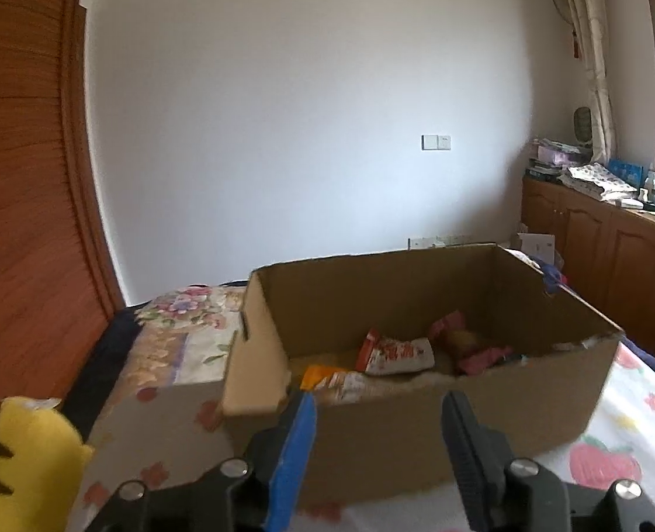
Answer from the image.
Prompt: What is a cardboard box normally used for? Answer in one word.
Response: Storage

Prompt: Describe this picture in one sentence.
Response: A two-fingered gripper is in front of an open cardboard box holding a few packaged items, set on a patterned bed in a room with white walls and wooden furniture.

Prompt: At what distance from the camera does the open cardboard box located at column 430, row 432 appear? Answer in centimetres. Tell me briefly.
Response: Roughly 20.0 cm.

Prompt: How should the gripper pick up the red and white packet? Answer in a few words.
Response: Gently, from above, without crushing it.

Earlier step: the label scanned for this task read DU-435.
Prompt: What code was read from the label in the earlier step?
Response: The label read DU-435.

